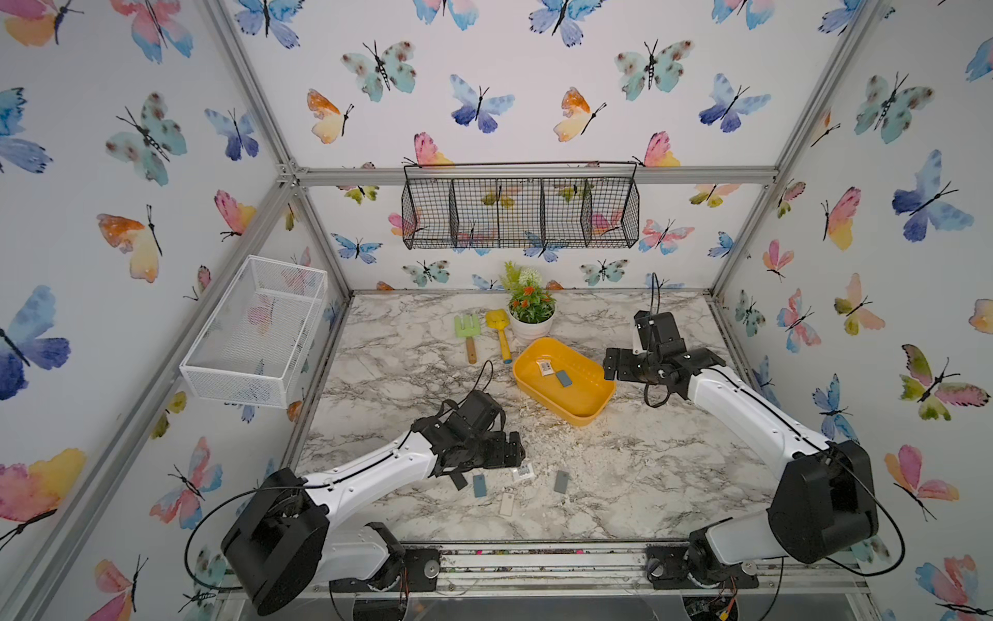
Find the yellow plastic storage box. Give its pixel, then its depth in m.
(592, 387), 1.002 m
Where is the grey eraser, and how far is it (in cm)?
(560, 485), 86.1 cm
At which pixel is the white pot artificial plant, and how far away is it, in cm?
(531, 319), 101.4 cm
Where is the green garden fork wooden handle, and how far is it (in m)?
(468, 328), 1.146 m
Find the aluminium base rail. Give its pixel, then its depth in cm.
(472, 570), 76.6 cm
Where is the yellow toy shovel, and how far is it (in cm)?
(499, 319), 113.5 cm
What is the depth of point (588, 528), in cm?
80.8
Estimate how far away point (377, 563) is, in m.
0.620
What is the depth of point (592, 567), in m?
0.768
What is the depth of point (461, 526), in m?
0.810
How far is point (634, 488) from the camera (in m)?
0.857
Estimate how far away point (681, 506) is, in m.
0.833
